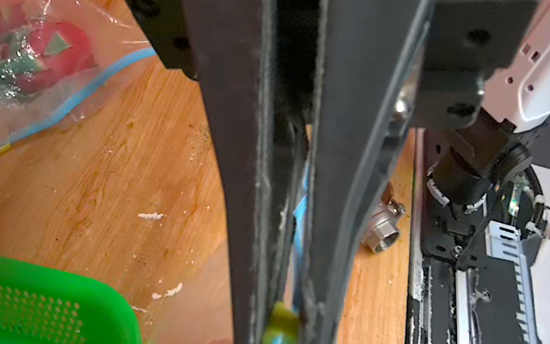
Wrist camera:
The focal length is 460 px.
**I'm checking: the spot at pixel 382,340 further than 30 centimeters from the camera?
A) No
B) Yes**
B

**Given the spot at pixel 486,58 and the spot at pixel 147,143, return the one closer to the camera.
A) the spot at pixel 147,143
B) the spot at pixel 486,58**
B

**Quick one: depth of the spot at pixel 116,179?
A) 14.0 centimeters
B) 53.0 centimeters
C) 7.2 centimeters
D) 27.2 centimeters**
B

